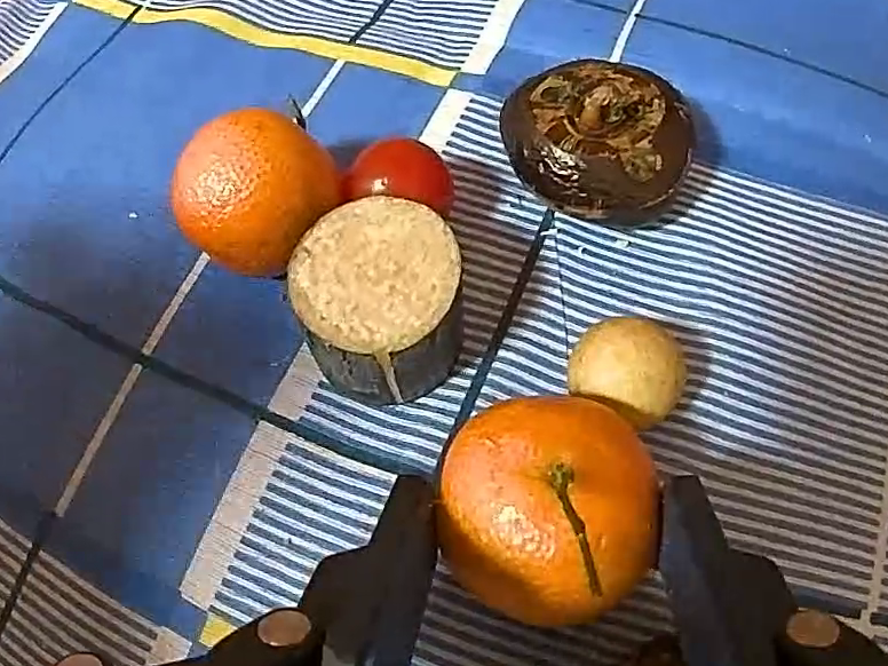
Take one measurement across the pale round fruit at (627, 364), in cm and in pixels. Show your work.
True span ≈ 2.3 cm
Opposite edges: (578, 340), (685, 393)
Apparent span = √((685 − 578)² + (393 − 340)²) = 119 px
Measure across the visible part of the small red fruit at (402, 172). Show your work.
True span ≈ 2.3 cm
Opposite edges: (352, 164), (452, 181)
Apparent span = √((452 − 352)² + (181 − 164)²) = 101 px
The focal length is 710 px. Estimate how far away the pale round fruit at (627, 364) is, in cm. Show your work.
Depth = focal length × true span ÷ apparent span = 710 × 2.3 ÷ 119 = 13.7 cm
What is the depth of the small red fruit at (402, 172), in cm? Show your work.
Depth = focal length × true span ÷ apparent span = 710 × 2.3 ÷ 101 = 16.2 cm
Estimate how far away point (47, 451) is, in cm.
13.0
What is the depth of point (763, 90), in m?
0.20
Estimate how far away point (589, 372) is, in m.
0.14
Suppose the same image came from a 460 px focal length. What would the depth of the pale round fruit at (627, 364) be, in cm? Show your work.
Depth = focal length × true span ÷ apparent span = 460 × 2.3 ÷ 119 = 8.9 cm
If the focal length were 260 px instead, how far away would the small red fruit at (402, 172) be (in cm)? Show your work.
Depth = focal length × true span ÷ apparent span = 260 × 2.3 ÷ 101 = 5.9 cm
